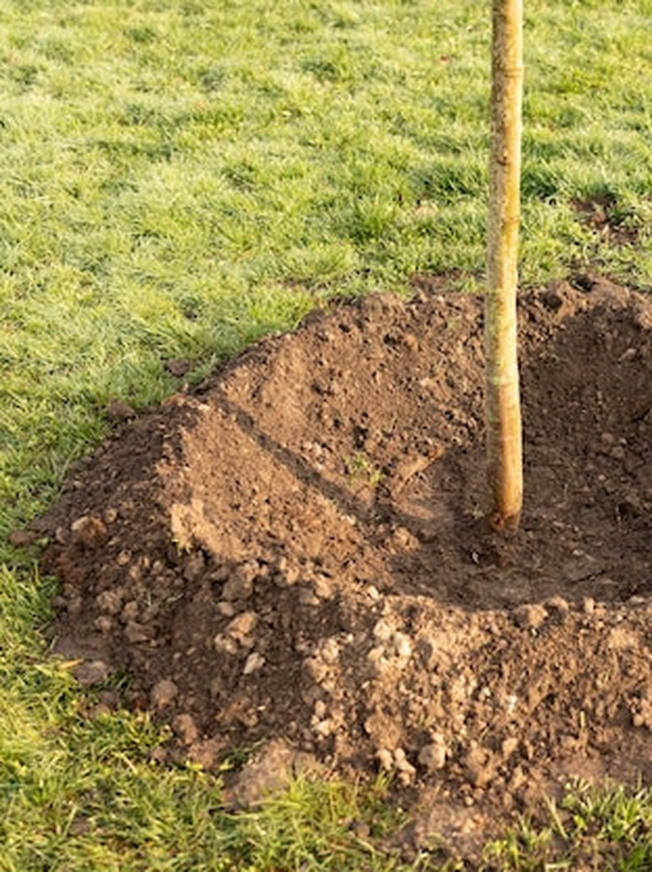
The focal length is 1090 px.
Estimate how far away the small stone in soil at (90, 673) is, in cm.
337.3
